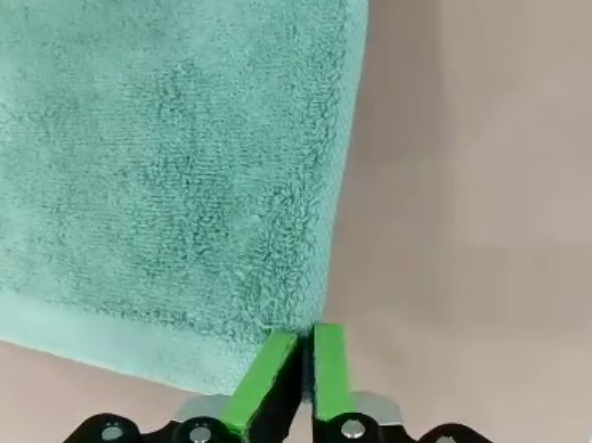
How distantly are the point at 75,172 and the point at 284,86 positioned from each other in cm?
8.1

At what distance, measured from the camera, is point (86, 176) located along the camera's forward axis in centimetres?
19.7

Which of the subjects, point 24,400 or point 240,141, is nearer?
point 240,141

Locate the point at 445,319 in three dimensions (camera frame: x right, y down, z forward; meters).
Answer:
(0.058, 0.038, 0.219)

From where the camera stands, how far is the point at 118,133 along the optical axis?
192 millimetres

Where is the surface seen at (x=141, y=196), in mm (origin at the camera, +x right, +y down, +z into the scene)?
(-53, -8, 196)

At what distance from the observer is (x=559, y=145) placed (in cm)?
20.4

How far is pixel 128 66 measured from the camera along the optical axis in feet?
0.616

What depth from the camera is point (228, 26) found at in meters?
0.180

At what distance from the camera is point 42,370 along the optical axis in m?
0.226

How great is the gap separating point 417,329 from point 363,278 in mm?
31

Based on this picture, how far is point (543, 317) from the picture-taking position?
0.717ft

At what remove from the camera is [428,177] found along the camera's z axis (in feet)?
0.681

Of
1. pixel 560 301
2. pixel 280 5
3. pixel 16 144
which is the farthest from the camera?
pixel 560 301

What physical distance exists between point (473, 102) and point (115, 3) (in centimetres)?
13.2

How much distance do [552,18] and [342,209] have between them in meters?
0.109

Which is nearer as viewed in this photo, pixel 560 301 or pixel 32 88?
pixel 32 88

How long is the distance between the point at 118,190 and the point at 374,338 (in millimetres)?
111

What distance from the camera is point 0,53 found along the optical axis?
190 mm

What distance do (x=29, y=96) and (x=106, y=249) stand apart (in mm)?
63

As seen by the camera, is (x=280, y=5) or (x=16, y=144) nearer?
(x=280, y=5)

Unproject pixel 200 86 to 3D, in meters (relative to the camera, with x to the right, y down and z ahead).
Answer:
(-0.032, -0.044, 0.185)

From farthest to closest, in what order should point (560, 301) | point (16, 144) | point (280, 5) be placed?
point (560, 301) > point (16, 144) > point (280, 5)
